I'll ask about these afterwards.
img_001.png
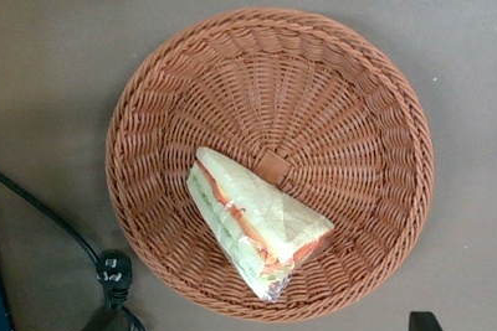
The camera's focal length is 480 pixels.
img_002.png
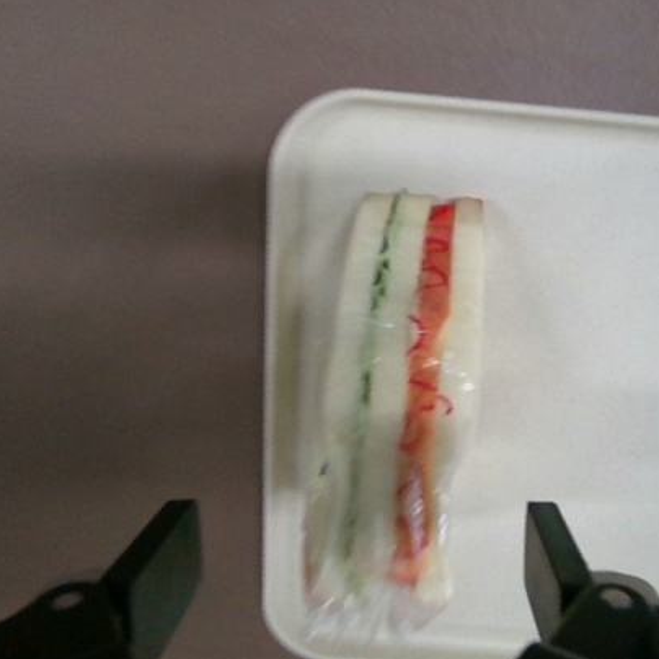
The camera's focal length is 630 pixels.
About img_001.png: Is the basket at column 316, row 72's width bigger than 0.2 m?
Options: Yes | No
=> Yes
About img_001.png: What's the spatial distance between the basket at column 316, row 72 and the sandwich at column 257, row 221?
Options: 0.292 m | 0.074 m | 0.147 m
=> 0.147 m
